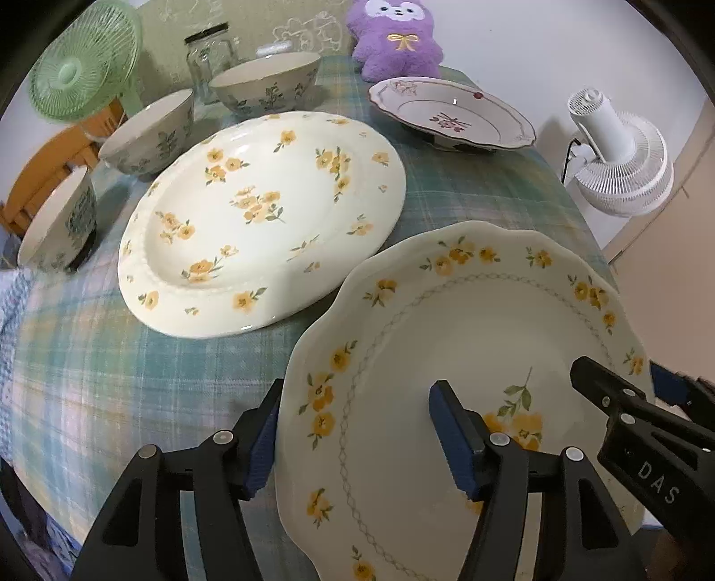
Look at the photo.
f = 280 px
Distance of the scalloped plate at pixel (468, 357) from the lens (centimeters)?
12.9cm.

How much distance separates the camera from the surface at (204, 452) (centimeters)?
6.5cm.

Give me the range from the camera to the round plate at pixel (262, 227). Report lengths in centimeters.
16.7cm.

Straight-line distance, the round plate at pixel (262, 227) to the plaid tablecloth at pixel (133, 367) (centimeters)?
13.1cm.

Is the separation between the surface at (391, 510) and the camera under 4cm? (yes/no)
No.

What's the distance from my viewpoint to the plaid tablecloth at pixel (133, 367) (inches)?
5.3in.

